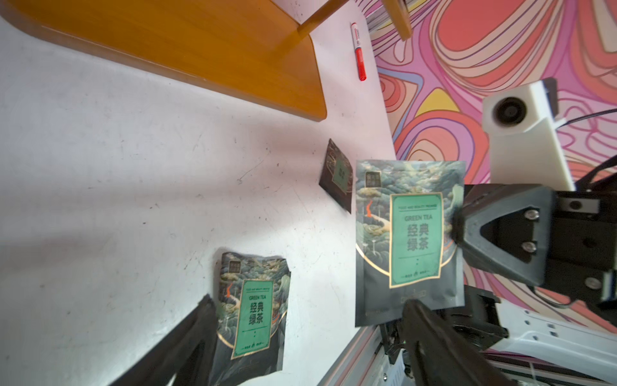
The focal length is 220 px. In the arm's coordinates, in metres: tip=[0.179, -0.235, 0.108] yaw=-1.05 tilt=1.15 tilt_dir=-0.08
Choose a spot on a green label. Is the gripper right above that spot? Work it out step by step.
Green label: at (416, 211)
Spot straight below the gripper: (201, 301)
Gap right in the image ≈ 0.049 m
Gap up in the image ≈ 0.048 m
Image right, in the arm's axes = (cos(yaw), sin(yaw)) = (cos(-1.05), sin(-1.05)) = (0.498, -0.867)
Image up, in the arm's axes = (-sin(yaw), cos(yaw)) = (0.867, 0.498)
Move = gap right × image right + gap up × image up = 0.049 × (0.498, -0.867) + 0.048 × (0.867, 0.498) = (0.066, -0.019) m
Target = tip + move = (0.179, -0.235) + (0.066, -0.019) = (0.245, -0.254) m
Length of the move = √(0.066² + (-0.019)²) = 0.069 m
Lined up (within 0.02 m)? 0.069 ≥ 0.02, so no
